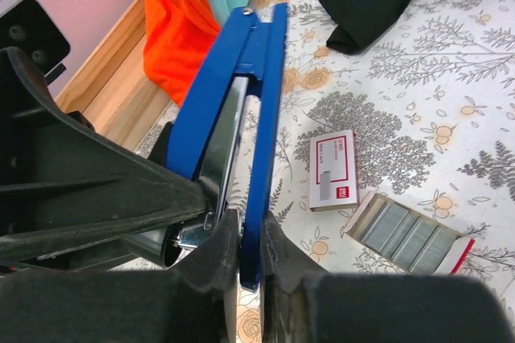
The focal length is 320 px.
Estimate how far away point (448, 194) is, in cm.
22.2
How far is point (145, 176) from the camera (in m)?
0.134
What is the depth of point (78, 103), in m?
0.565
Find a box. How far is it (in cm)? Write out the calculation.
Pixel: (333, 191)
Endpoints: (310, 172), (356, 168)
Apparent size = sqrt((356 - 310)^2 + (172 - 168)^2) = 46 px
Actual size ≈ 3.8 cm
Depth = focal length * actual size / apparent size = 320 * 3.8 / 46 = 26.4 cm
